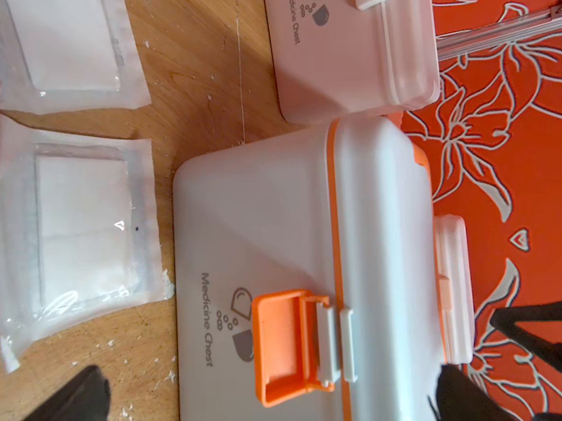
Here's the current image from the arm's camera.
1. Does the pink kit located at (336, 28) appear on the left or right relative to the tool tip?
right
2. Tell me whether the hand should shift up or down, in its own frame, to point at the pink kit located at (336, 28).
up
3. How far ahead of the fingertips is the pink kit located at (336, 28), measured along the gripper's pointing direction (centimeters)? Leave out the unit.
29.5
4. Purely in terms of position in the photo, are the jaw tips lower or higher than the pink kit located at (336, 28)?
lower
